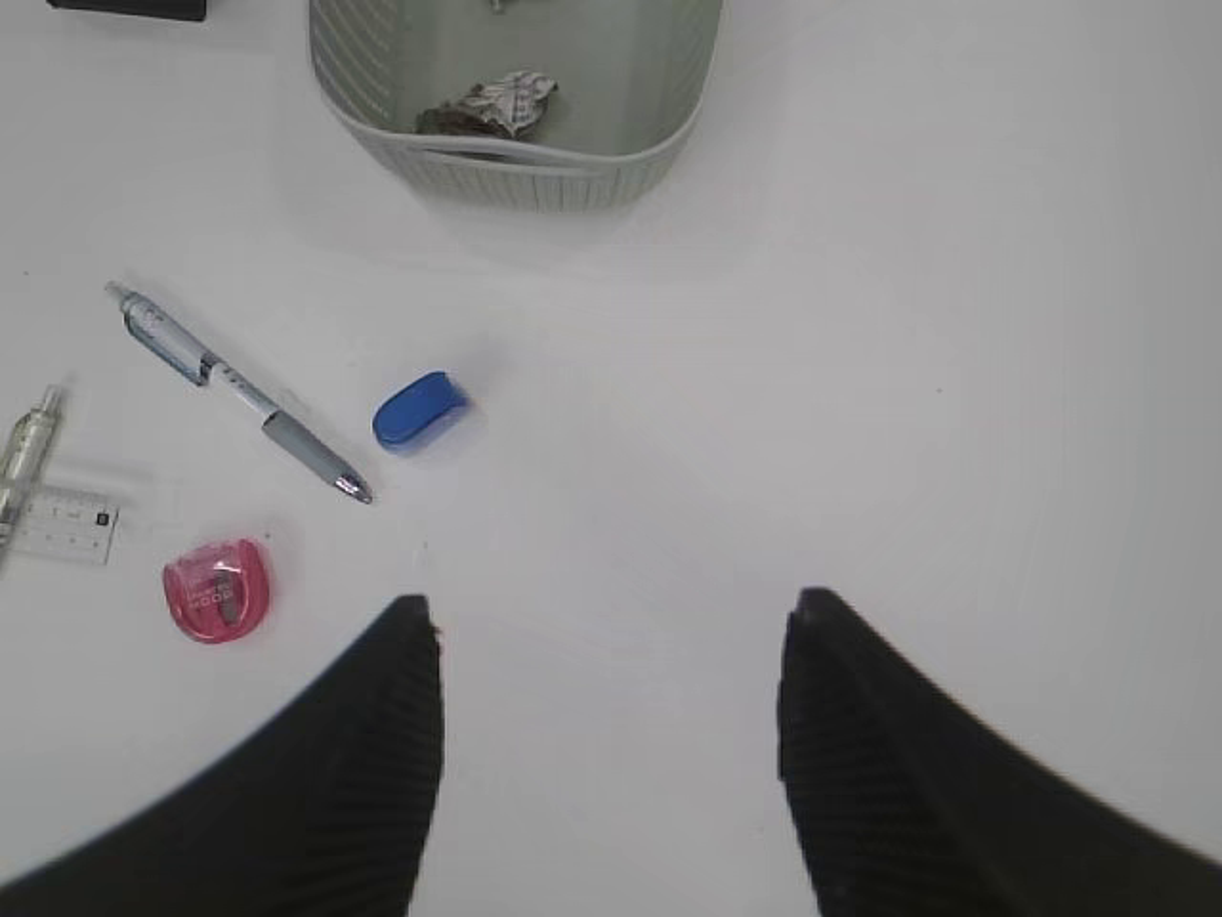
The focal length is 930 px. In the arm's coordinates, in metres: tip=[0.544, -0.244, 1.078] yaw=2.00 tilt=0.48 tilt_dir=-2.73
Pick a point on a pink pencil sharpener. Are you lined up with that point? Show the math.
Pink pencil sharpener: at (218, 593)
Going straight down, the gripper lands at: (584, 518)
Error right in the picture ≈ -0.151 m
Error up in the picture ≈ -0.030 m
Picture right, in the arm's axes = (cos(yaw), sin(yaw)) = (cos(2.00), sin(2.00)) = (-0.416, 0.909)
Picture up, in the arm's axes = (-sin(yaw), cos(yaw)) = (-0.909, -0.416)
Move = error right × picture right + error up × picture up = -0.151 × (-0.416, 0.909) + (-0.030) × (-0.909, -0.416) = (0.090, -0.125) m
Goal = tip + move = (0.544, -0.244) + (0.090, -0.125) = (0.634, -0.369) m
Length of the move = √(0.090² + (-0.125)²) = 0.154 m
Lined up (within 0.02 m)? 0.154 ≥ 0.02, so no
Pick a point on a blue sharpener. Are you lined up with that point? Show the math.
Blue sharpener: at (430, 396)
Going straight down, the gripper lands at: (584, 518)
Error right in the picture ≈ -0.064 m
Error up in the picture ≈ 0.051 m
Picture right, in the arm's axes = (cos(yaw), sin(yaw)) = (cos(2.00), sin(2.00)) = (-0.416, 0.909)
Picture up, in the arm's axes = (-sin(yaw), cos(yaw)) = (-0.909, -0.416)
Move = error right × picture right + error up × picture up = -0.064 × (-0.416, 0.909) + 0.051 × (-0.909, -0.416) = (-0.020, -0.079) m
Goal = tip + move = (0.544, -0.244) + (-0.020, -0.079) = (0.524, -0.323) m
Length of the move = √((-0.020)² + (-0.079)²) = 0.081 m
Lined up (within 0.02 m)? 0.081 ≥ 0.02, so no
